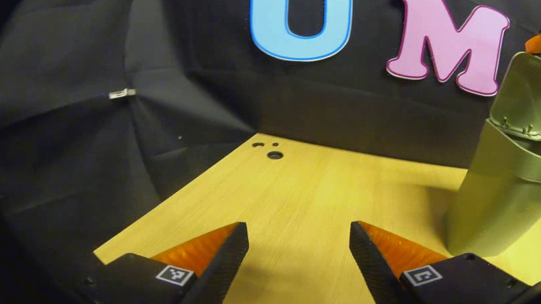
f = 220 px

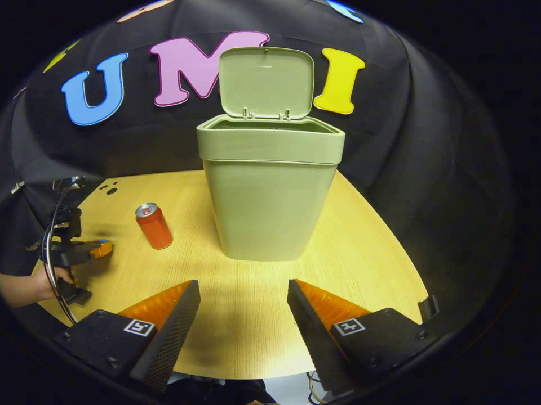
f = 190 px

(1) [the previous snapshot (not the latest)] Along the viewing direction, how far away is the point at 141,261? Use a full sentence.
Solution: The distance between the lens and the point at 141,261 is 0.084 meters.
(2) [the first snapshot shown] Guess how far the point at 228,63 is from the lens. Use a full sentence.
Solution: From where the picture was taken, the point at 228,63 is about 0.639 meters away.
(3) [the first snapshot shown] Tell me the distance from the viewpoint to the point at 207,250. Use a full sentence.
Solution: Relative to the camera, the point at 207,250 sits at a depth of 0.118 meters.
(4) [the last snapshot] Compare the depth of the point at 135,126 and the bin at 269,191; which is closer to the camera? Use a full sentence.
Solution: The nearer to the camera, of the point at 135,126 and the bin at 269,191, is the bin at 269,191.
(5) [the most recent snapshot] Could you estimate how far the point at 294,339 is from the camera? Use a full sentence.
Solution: The image puts the point at 294,339 at a depth of 0.212 meters.
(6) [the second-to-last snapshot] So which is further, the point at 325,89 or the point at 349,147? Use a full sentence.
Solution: Of the point at 325,89 and the point at 349,147, the more remote from the camera is the point at 349,147.
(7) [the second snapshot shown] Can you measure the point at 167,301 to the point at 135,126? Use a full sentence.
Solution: The direct distance between the point at 167,301 and the point at 135,126 works out to 0.630 meters.
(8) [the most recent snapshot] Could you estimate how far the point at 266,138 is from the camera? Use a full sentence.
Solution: The image puts the point at 266,138 at a depth of 0.192 meters.
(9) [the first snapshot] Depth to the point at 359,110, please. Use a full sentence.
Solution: The depth of the point at 359,110 is 0.582 meters.
